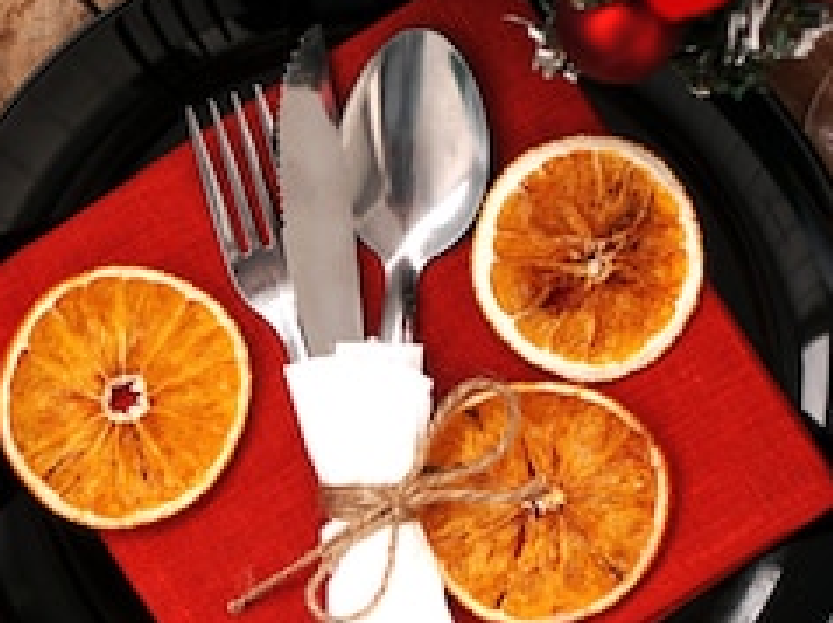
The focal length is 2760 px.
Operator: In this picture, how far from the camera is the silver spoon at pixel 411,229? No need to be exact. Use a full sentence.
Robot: Relative to the camera, the silver spoon at pixel 411,229 sits at a depth of 0.76 m.
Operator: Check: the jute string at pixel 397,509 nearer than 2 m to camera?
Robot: Yep.
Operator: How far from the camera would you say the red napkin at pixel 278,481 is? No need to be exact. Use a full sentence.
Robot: As far as I can tell, the red napkin at pixel 278,481 is 0.77 m from the camera.
